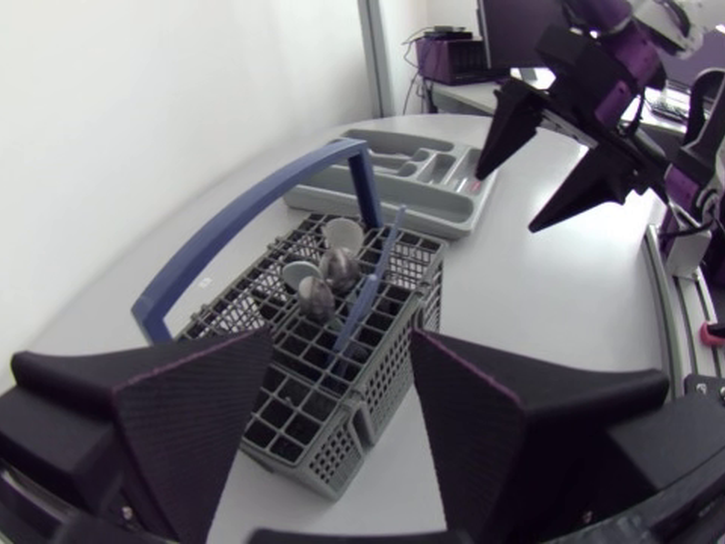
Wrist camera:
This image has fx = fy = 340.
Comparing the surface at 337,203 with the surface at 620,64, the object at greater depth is the surface at 337,203.
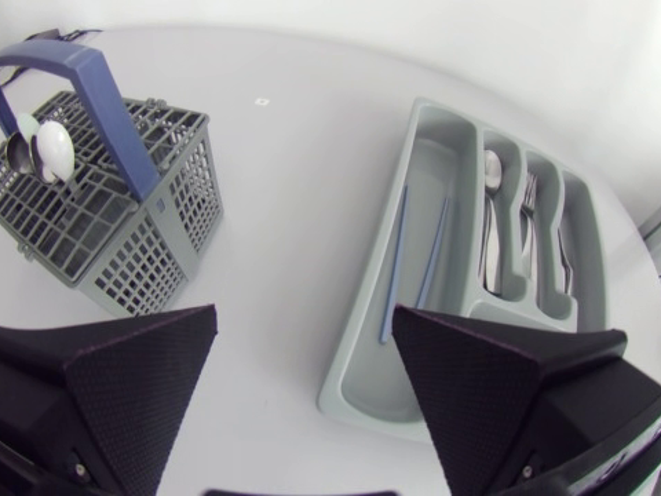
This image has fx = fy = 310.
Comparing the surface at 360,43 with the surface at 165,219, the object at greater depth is the surface at 360,43.
